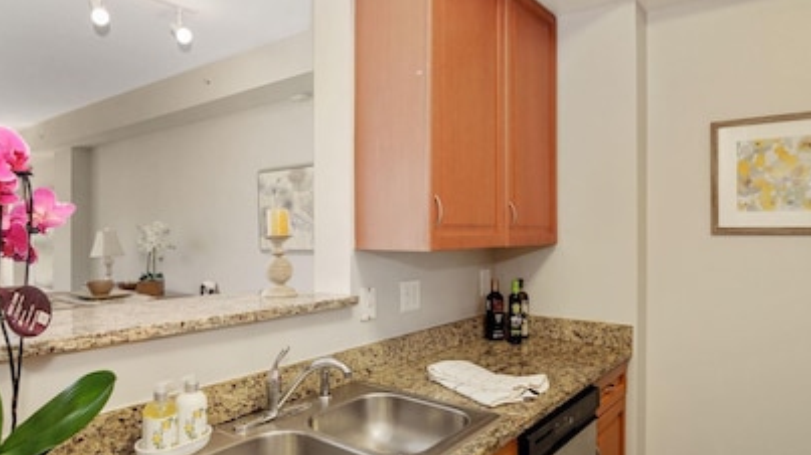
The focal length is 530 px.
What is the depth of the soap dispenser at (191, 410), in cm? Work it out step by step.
Edges: (191, 376), (195, 441)
Actual span ≈ 15.3 cm
Apparent span = sqrt((195 - 191)^2 + (441 - 376)^2) = 65 px
Distance from the camera = focal length * actual span / apparent span = 530 * 15.3 / 65 = 124.8 cm
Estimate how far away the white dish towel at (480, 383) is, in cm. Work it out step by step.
Edges: (426, 371), (547, 391)
Actual span ≈ 39.3 cm
Apparent span = sqrt((547 - 426)^2 + (391 - 371)^2) = 123 px
Distance from the camera = focal length * actual span / apparent span = 530 * 39.3 / 123 = 169.3 cm
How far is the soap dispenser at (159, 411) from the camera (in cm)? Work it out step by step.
Edges: (160, 383), (159, 450)
Actual span ≈ 15.0 cm
Apparent span = sqrt((160 - 159)^2 + (450 - 383)^2) = 67 px
Distance from the camera = focal length * actual span / apparent span = 530 * 15.0 / 67 = 118.7 cm
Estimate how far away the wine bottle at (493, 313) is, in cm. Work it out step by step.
Edges: (497, 279), (493, 341)
Actual span ≈ 28.3 cm
Apparent span = sqrt((497 - 493)^2 + (341 - 279)^2) = 62 px
Distance from the camera = focal length * actual span / apparent span = 530 * 28.3 / 62 = 241.9 cm
